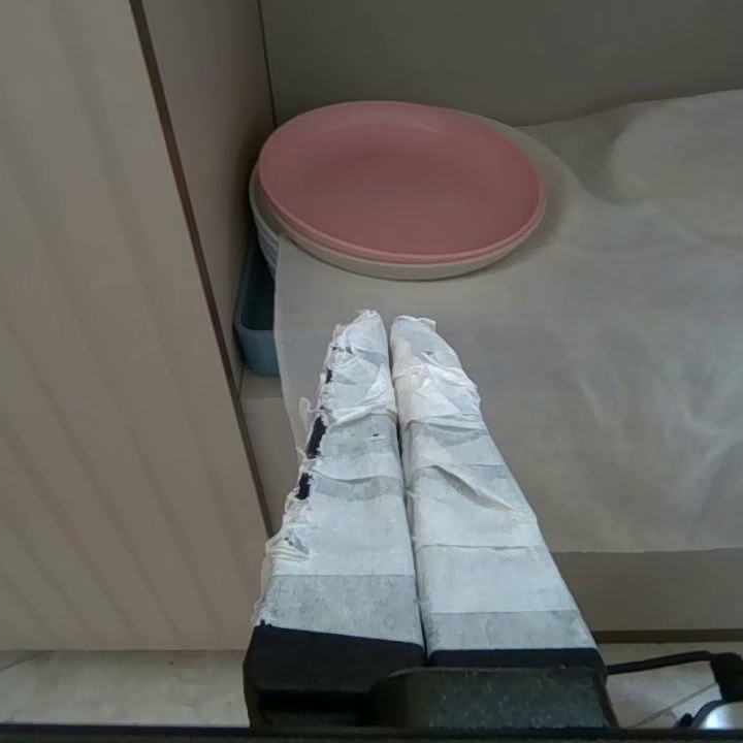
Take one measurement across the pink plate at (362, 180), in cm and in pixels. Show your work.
Physical span ≈ 19.2 cm
Endpoints: (259, 176), (542, 189)
Span in the image = √((542 − 259)² + (189 − 176)²) = 283 px
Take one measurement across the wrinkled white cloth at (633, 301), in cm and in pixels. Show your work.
Physical span ≈ 36.6 cm
Endpoints: (633, 106), (633, 550)
Span in the image = 550 − 106 = 444 px
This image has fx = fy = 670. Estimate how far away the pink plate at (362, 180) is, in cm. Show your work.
Depth = focal length × physical span ÷ span in the image = 670 × 19.2 ÷ 283 = 45.5 cm
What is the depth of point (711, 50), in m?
0.58
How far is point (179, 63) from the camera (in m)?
0.31
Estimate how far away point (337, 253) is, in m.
0.41
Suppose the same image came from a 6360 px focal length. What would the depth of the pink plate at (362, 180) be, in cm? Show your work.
Depth = focal length × physical span ÷ span in the image = 6360 × 19.2 ÷ 283 = 431.5 cm
